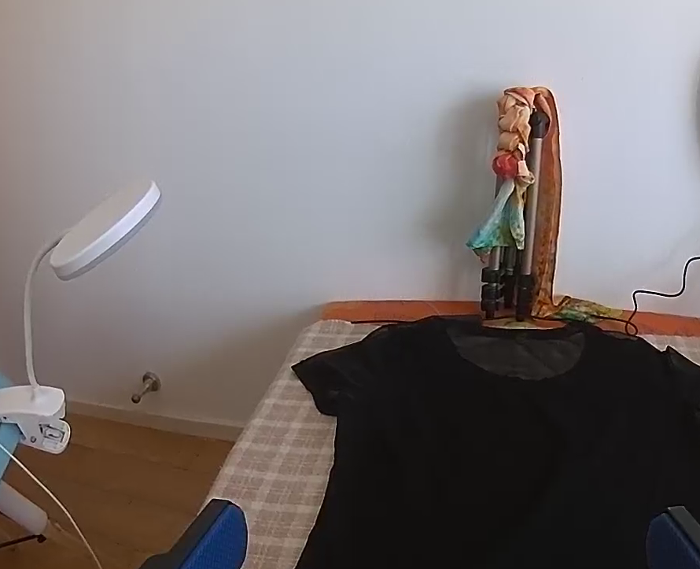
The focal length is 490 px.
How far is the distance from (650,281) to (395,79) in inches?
18.91

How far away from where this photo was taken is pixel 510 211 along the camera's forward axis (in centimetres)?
59.7

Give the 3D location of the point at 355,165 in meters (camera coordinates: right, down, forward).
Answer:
(0.005, -0.174, 0.699)

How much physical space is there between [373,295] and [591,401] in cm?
39.0

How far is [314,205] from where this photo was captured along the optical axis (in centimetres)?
73.8

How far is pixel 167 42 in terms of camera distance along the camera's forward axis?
70.0 cm

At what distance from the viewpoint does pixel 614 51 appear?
21.17 inches

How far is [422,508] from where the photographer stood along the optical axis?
0.369 metres

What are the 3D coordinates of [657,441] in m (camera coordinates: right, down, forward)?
(0.303, 0.150, 0.391)

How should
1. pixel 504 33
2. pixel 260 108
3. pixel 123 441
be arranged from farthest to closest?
pixel 123 441 → pixel 260 108 → pixel 504 33

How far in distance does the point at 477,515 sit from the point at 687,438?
24.2 cm

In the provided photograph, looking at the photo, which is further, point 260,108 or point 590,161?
point 260,108

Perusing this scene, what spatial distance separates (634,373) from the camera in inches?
19.68

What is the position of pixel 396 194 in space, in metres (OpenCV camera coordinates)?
(0.064, -0.132, 0.700)

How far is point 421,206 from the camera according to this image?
2.282ft

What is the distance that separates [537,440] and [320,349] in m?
0.312

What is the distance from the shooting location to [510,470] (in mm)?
393

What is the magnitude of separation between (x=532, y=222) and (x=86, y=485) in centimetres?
99.3

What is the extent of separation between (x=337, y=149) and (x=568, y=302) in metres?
0.409

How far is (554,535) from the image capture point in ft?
1.051

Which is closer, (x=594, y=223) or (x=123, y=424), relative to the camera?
(x=594, y=223)

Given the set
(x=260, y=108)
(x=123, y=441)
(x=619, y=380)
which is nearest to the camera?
(x=619, y=380)

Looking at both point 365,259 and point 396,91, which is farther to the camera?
point 365,259
